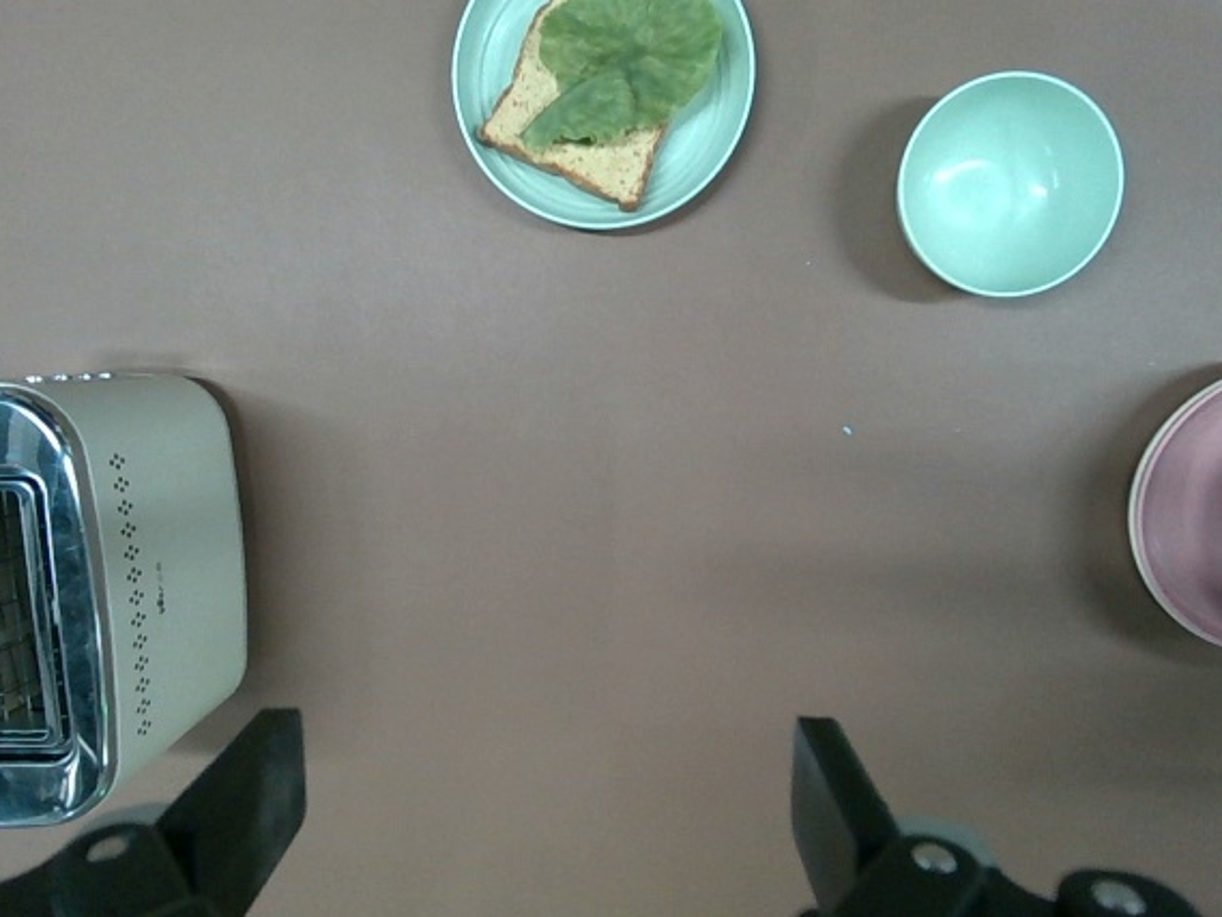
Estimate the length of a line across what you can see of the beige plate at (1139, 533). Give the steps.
Physical span ≈ 16.3 cm
Edge pixels: (1201, 637), (1206, 388)
Span in pixels = sqrt((1206 - 1201)^2 + (637 - 388)^2) = 249 px
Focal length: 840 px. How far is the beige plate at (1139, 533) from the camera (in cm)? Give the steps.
Distance from the camera = focal length * physical span / span in pixels = 840 * 16.3 / 249 = 55.0 cm
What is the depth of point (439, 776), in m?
0.623
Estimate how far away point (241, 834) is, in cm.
12.5
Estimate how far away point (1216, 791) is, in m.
0.586
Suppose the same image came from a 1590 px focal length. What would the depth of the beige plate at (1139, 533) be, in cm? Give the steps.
Distance from the camera = focal length * physical span / span in pixels = 1590 * 16.3 / 249 = 104.1 cm
